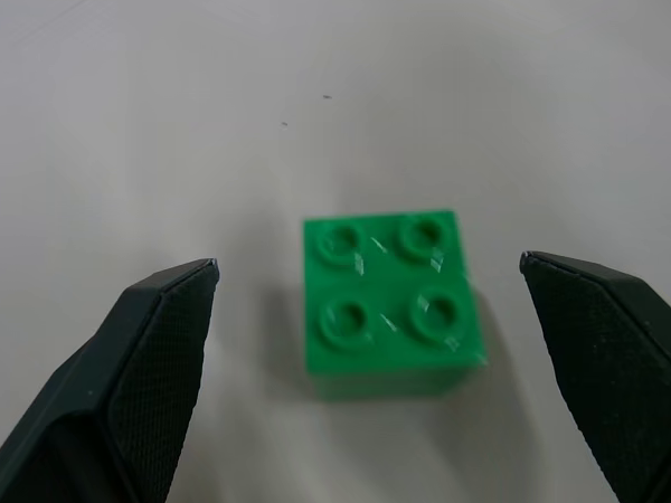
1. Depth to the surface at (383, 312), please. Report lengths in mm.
88 mm
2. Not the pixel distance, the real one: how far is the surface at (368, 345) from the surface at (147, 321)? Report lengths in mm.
40 mm
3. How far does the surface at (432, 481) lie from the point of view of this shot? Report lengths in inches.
3.9 in
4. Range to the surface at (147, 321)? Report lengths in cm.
6.7 cm
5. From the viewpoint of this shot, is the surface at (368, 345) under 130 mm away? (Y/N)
Y
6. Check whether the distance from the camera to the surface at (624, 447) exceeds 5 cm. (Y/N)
Y
